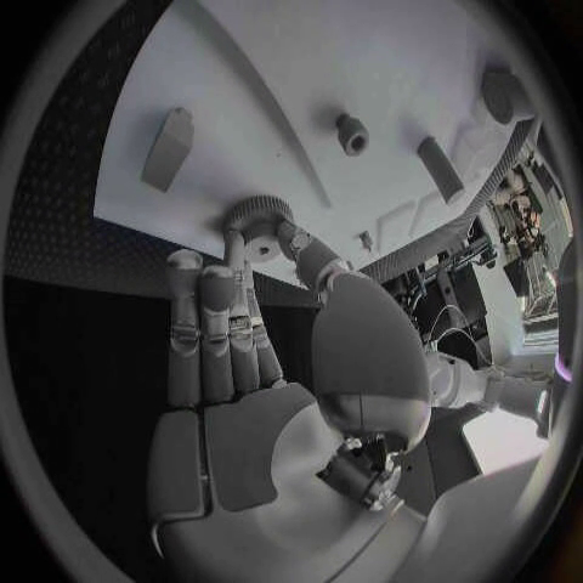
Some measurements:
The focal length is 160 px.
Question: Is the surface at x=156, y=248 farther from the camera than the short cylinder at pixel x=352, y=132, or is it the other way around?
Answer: The surface at x=156, y=248

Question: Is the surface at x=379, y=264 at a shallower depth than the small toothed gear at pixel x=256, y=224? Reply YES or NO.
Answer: NO

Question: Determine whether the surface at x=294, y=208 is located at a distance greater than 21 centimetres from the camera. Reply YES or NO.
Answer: NO

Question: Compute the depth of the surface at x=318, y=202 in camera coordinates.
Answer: ~12.8 centimetres

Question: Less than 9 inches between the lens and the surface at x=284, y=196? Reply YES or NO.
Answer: YES

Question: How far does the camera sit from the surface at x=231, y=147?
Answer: ~7.0 centimetres

